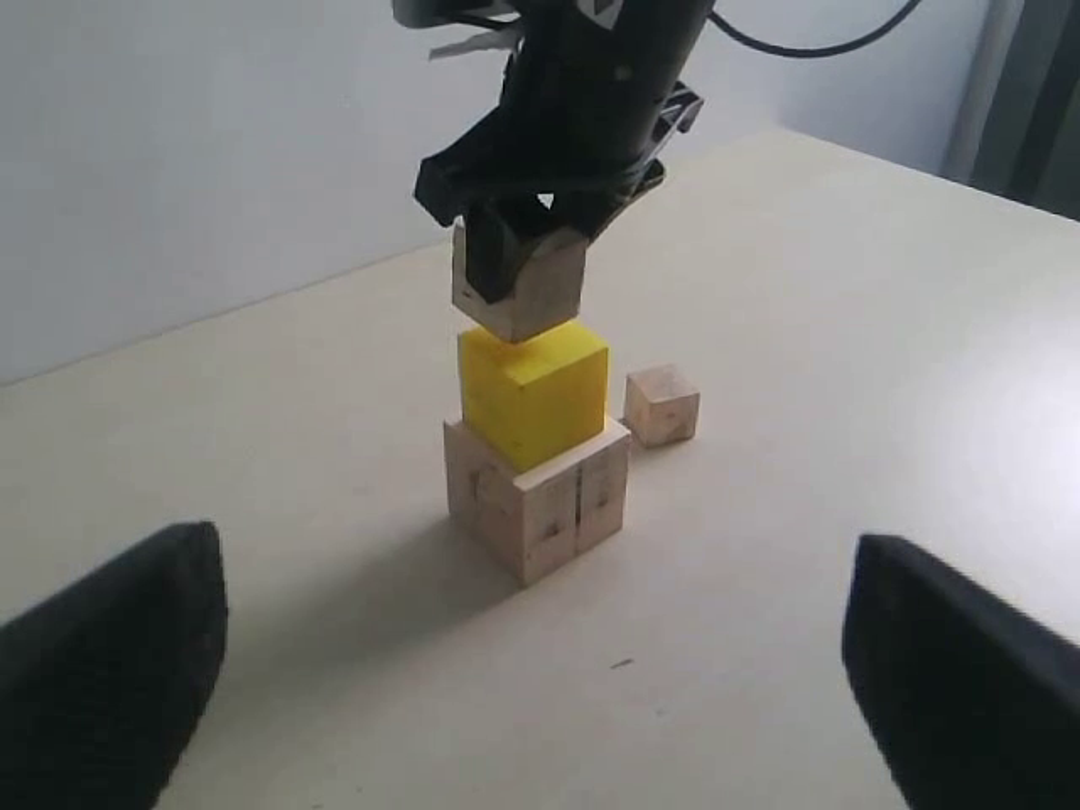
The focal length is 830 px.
With the gripper opened to 1.1 inches, will the small wood cube at (662, 400) fit between the fingers?
[1] No [2] Yes

[1]

Tell which is farther away: the yellow cube at (534, 395) or the small wood cube at (662, 400).
[1] the small wood cube [2] the yellow cube

[1]

Determine the distance from the small wood cube at (662, 400) to the yellow cube at (534, 395).
[1] 6.6 inches [2] 43.1 inches [3] 23.0 inches [4] 12.3 inches

[1]

